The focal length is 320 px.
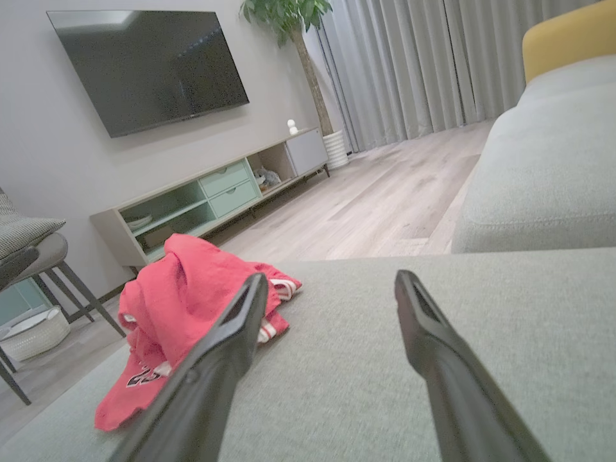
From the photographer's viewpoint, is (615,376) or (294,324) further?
(294,324)

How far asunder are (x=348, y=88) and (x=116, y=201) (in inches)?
113.51

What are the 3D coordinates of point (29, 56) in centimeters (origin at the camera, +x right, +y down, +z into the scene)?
(-154.3, -97.1, 183.9)

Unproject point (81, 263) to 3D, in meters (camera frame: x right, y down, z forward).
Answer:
(-1.349, 0.195, 1.926)

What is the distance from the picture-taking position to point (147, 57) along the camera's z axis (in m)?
2.245

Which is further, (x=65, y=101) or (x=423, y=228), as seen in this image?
(x=65, y=101)

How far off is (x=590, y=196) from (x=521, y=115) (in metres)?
0.733

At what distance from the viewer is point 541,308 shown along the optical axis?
0.737 ft

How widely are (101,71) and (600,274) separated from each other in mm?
2536

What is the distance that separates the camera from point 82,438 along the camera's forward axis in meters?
0.299

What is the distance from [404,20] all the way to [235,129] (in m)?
2.064

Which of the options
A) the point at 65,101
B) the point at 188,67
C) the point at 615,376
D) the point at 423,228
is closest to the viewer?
the point at 615,376

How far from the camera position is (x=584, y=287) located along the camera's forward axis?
0.765 ft

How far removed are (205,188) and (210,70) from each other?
1057 millimetres

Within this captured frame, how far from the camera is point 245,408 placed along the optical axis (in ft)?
0.805

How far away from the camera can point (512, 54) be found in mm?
2842

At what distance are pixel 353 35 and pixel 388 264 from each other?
388.8cm

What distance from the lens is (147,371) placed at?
313 mm

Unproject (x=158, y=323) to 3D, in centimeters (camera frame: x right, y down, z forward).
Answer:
(-13.2, 8.2, 27.9)

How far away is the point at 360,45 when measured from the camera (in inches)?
141.74

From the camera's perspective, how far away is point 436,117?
3.438 meters

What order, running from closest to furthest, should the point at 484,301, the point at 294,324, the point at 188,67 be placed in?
the point at 484,301, the point at 294,324, the point at 188,67

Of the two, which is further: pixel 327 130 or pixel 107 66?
pixel 327 130
